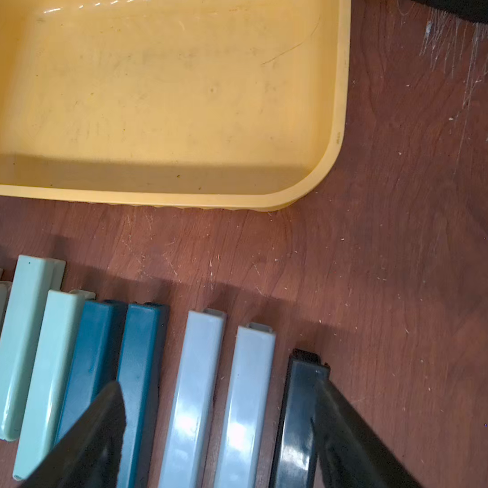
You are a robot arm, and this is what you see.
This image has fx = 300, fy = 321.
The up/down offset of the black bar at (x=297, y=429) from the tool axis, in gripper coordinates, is 10.4 centimeters down.
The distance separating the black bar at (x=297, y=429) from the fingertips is 12.6 centimeters.
